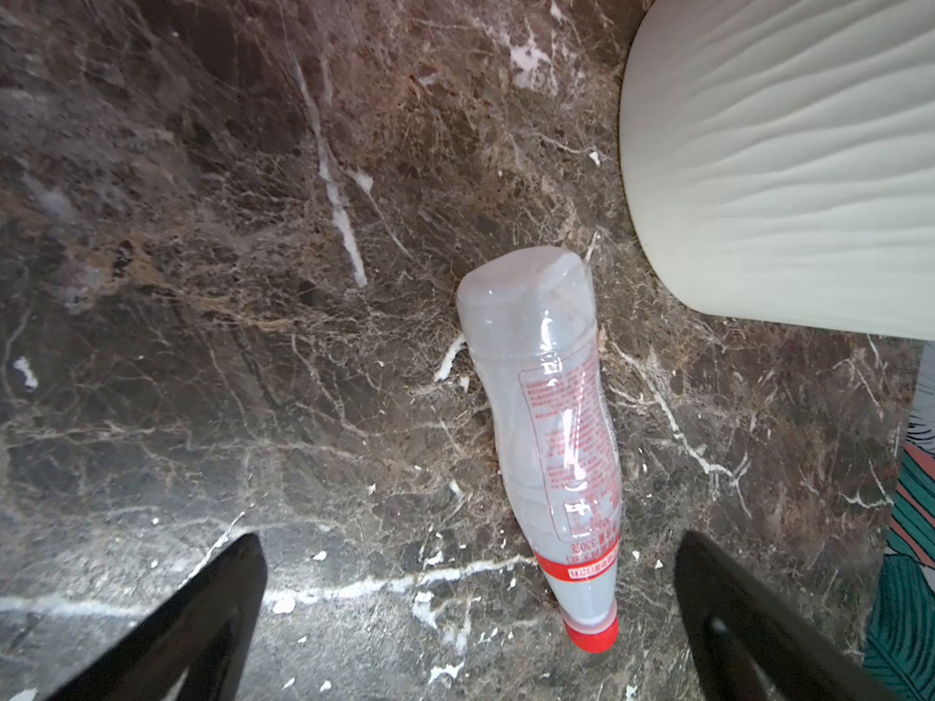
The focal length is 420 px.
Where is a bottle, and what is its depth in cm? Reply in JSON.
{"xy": [525, 299], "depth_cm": 15.3}
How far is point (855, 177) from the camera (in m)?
0.16
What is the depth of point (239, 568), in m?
0.08
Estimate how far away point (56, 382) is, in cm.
13.1
